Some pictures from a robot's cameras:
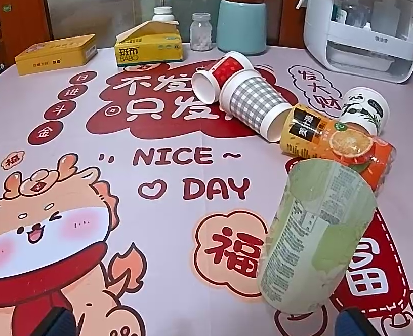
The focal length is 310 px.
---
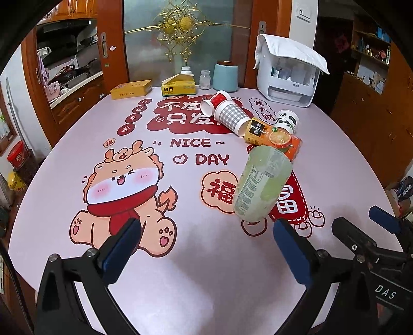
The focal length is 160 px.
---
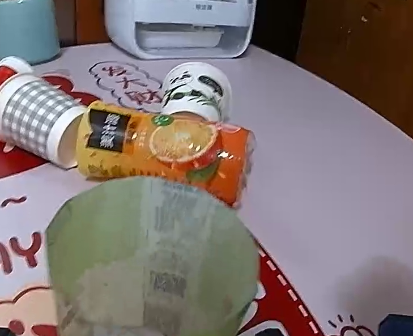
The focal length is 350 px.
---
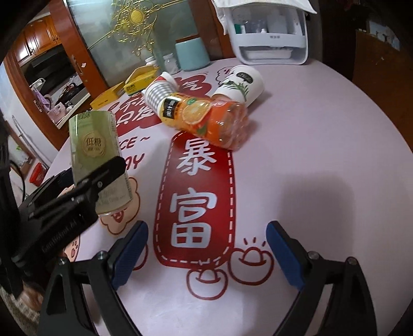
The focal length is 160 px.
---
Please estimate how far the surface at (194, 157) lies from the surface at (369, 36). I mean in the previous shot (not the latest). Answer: 195.5 centimetres
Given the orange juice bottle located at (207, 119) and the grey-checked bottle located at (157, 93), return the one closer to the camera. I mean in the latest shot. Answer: the orange juice bottle
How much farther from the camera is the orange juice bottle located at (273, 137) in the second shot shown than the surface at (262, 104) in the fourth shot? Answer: 5.4 centimetres
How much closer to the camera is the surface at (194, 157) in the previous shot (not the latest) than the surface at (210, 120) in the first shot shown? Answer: 19.3 centimetres
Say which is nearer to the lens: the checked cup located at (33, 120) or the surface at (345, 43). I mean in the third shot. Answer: the checked cup located at (33, 120)
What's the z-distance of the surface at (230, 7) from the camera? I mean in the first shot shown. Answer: 60.9 centimetres
